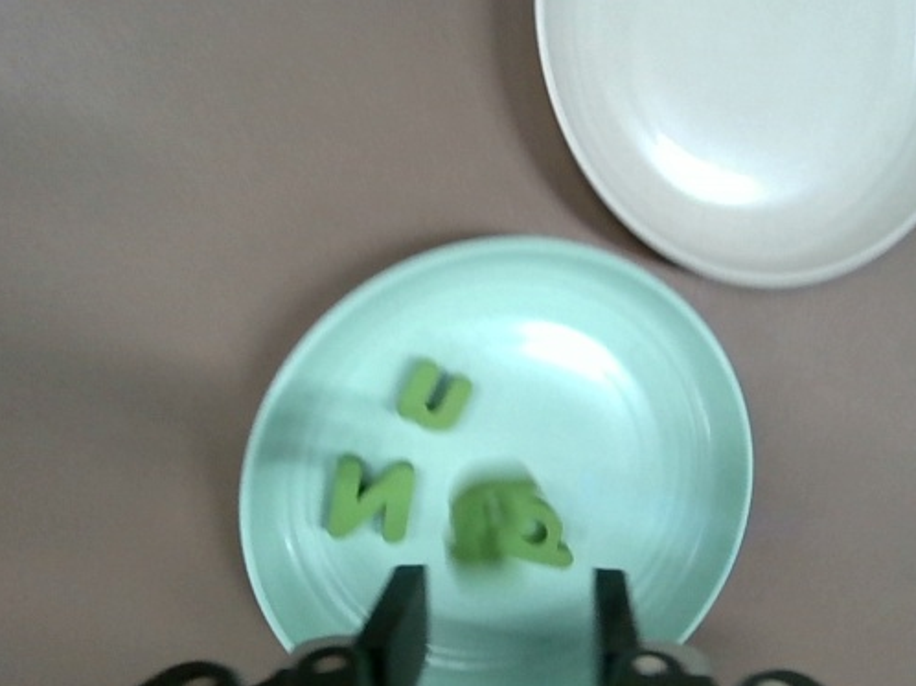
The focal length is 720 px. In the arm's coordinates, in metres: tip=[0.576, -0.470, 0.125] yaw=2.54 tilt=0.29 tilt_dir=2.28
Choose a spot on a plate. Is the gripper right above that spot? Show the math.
Plate: pixel (771, 76)
Going straight down, the gripper lands at: (441, 470)
Gap right in the picture ≈ 0.141 m
Gap up in the picture ≈ 0.153 m
Picture right, in the arm's axes = (cos(yaw), sin(yaw)) = (cos(2.54), sin(2.54)) = (-0.824, 0.566)
Picture up, in the arm's axes = (-sin(yaw), cos(yaw)) = (-0.566, -0.824)
Move = gap right * picture right + gap up * picture up = 0.141 * (-0.824, 0.566) + 0.153 * (-0.566, -0.824) = (-0.203, -0.046) m
New position = tip + move = (0.576, -0.470) + (-0.203, -0.046) = (0.373, -0.516) m
Distance to move = sqrt((-0.203)^2 + (-0.046)^2) = 0.208 m
Lined up (within 0.02 m)? 0.208 >= 0.02, so no
